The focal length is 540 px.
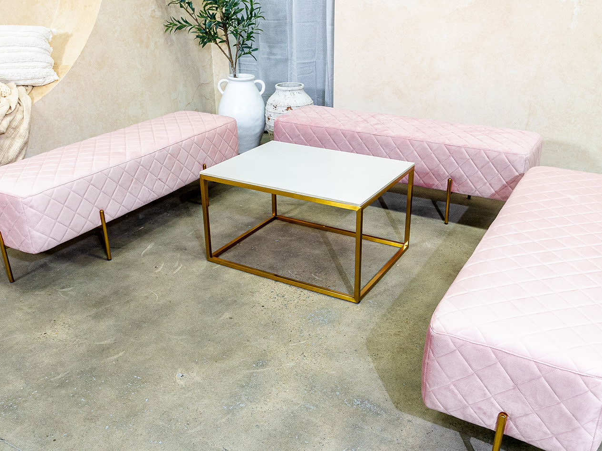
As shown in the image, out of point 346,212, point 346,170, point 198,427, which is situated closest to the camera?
point 198,427

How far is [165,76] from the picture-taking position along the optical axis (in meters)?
3.98

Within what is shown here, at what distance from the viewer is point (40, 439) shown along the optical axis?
5.02 ft

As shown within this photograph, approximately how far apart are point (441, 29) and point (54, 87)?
2331 millimetres

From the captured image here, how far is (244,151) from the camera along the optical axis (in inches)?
151

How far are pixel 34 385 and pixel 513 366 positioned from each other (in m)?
1.43

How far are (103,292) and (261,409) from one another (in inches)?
38.0

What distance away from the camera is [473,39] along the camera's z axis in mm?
3199

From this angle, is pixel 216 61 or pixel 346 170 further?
pixel 216 61

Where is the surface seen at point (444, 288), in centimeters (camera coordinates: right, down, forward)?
(59, 26, 221)

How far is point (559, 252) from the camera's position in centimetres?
167

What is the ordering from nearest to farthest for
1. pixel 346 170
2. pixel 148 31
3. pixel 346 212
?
1. pixel 346 170
2. pixel 346 212
3. pixel 148 31

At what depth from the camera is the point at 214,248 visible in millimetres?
2590

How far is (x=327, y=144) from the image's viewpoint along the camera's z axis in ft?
9.95

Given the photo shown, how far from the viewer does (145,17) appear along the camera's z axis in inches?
146

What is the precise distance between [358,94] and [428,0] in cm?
73

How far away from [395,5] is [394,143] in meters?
1.10

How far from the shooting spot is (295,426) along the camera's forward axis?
1.56m

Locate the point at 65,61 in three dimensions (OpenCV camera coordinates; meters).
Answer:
(-1.47, -1.02, 3.42)

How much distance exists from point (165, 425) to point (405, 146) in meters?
1.80

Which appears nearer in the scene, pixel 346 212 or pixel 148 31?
pixel 346 212

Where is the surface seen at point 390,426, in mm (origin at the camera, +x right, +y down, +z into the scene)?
(255, 575, 1553)

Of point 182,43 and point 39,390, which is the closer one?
point 39,390
